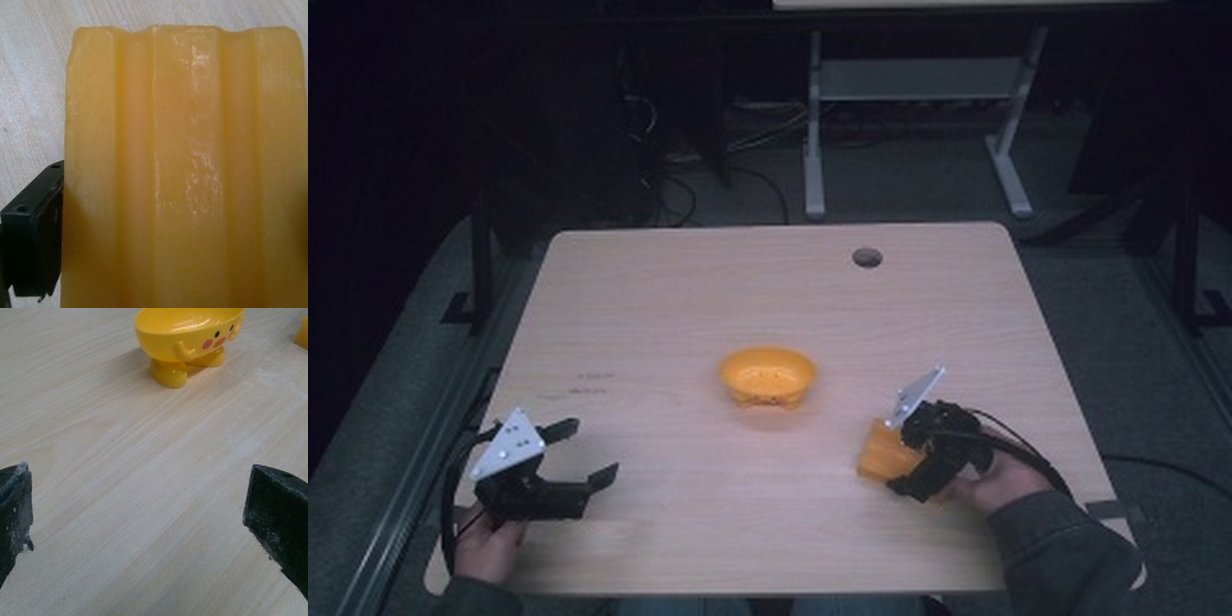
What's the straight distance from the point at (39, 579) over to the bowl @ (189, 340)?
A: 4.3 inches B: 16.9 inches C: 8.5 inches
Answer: C
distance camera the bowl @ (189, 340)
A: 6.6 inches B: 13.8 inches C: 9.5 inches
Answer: C
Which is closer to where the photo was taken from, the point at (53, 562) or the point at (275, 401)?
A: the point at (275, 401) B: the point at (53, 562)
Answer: B
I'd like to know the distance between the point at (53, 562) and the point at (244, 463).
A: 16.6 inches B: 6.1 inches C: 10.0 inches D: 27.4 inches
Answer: B
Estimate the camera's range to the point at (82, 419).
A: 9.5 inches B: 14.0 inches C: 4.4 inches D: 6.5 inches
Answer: A
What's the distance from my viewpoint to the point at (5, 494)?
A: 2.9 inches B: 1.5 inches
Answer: A
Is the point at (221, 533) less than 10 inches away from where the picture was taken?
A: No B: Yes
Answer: B
